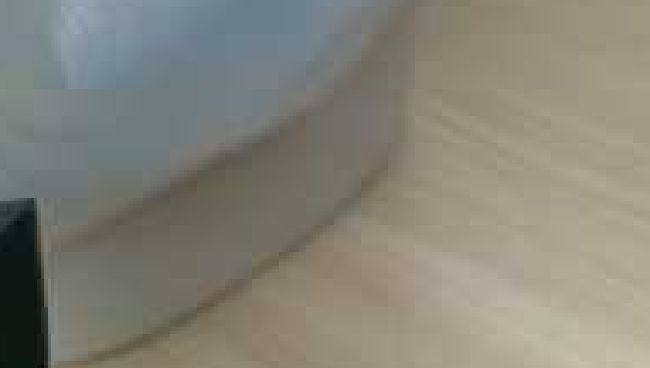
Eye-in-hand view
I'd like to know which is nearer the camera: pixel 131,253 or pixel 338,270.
pixel 131,253

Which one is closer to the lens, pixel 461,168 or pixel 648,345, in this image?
pixel 648,345

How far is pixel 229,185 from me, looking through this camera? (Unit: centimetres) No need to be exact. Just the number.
19

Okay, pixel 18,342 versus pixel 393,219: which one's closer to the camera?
pixel 18,342

